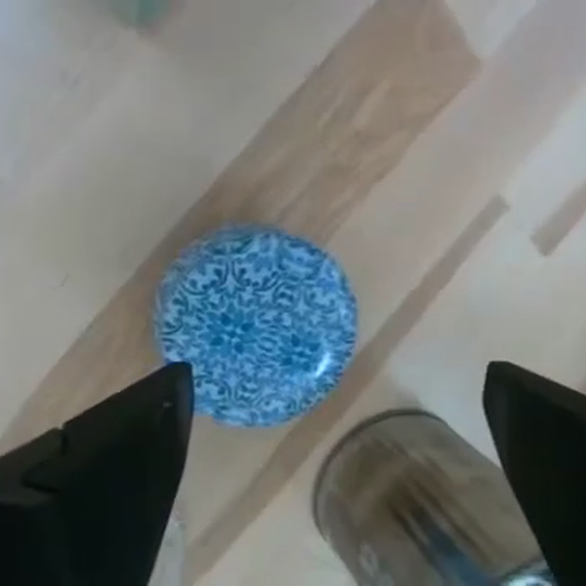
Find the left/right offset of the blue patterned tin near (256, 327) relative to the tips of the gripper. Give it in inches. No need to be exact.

left by 1 inch

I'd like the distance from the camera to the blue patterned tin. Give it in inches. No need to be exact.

roughly 6 inches

